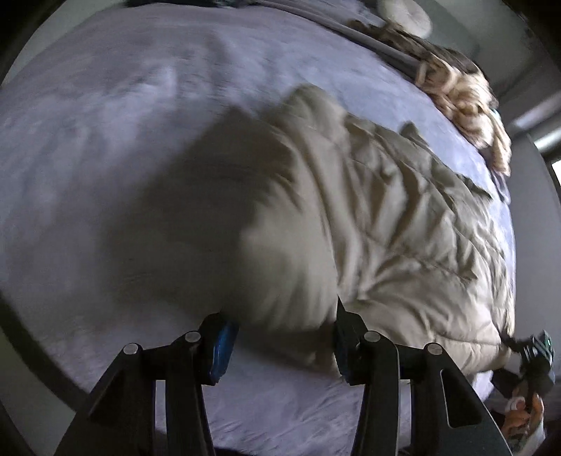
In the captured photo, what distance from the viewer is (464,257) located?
0.547ft

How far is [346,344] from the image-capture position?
0.074 metres

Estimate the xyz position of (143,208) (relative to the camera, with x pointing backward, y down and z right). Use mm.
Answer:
(-157, -25, -118)

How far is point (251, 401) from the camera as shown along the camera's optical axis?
0.124 metres

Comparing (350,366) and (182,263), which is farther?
(182,263)

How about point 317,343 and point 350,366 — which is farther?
point 317,343

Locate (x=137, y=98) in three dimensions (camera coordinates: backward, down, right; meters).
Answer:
(-0.195, -0.188, -0.191)

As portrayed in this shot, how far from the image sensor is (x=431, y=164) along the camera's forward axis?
221 mm

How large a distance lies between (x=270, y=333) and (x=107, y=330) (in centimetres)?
12.6

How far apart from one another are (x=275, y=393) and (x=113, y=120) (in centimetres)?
33.5

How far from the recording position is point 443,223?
0.573 feet

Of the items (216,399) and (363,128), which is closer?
(216,399)

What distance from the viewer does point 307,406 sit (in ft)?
0.435

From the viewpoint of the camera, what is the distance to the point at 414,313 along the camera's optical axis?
142 millimetres

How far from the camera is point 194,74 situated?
0.718 ft

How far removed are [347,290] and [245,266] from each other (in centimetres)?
8.7

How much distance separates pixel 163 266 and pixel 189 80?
0.824 feet

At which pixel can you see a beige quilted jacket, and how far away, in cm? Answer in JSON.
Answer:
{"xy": [379, 224], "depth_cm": 16.7}

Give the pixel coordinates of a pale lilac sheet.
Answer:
(105,140)
